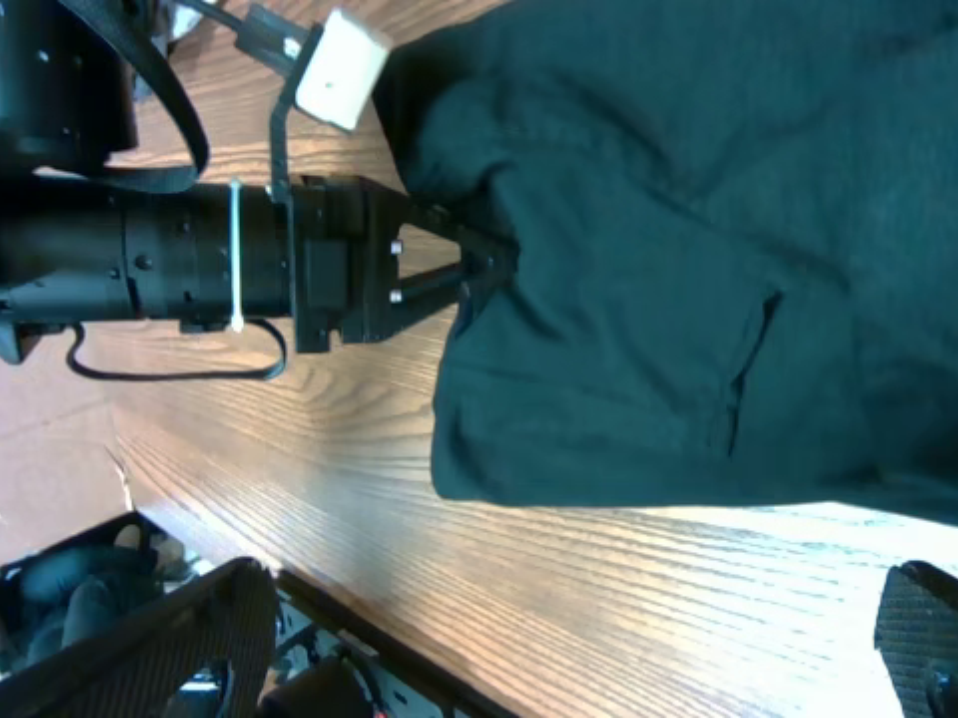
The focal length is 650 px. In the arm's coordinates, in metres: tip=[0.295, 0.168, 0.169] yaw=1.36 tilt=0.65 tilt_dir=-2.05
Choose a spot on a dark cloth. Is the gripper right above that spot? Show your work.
Dark cloth: at (855, 208)
Where the gripper would land: (867, 351)
Gap right in the picture ≈ -0.010 m
Gap up in the picture ≈ 0.049 m
Picture right, in the arm's axes = (cos(yaw), sin(yaw)) = (cos(1.36), sin(1.36)) = (0.209, 0.978)
Picture up, in the arm's axes = (-sin(yaw), cos(yaw)) = (-0.978, 0.209)
Move = gap right × picture right + gap up × picture up = -0.010 × (0.209, 0.978) + 0.049 × (-0.978, 0.209) = (-0.050, 0.000) m
New position = tip + move = (0.295, 0.168) + (-0.050, 0.000) = (0.245, 0.168) m
Distance to move = √((-0.050)² + 0.000²) = 0.050 m
Lined up (within 0.02 m)? 0.050 ≥ 0.02, so no
